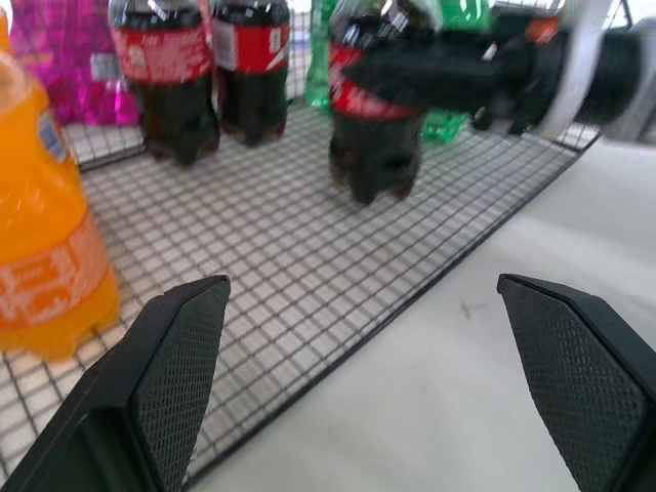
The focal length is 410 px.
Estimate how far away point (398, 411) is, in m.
0.187
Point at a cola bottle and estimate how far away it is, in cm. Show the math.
Location: (160, 41)
Edge pixels: (131, 87), (212, 65)
Size in pixels = sqrt((212 - 131)^2 + (87 - 65)^2) = 84 px
True size ≈ 5.6 cm
Depth = focal length * true size / size in pixels = 410 * 5.6 / 84 = 27.3 cm
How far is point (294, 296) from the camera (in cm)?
23.6
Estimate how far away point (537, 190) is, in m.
0.336
